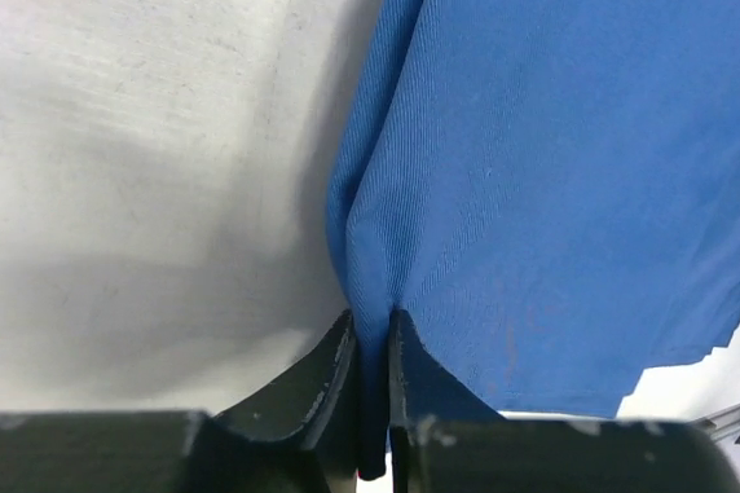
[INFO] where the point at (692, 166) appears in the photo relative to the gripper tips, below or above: Above.
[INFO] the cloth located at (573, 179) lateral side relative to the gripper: Right.
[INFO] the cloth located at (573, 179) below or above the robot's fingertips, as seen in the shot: Above.
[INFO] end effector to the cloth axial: 6.1 cm.
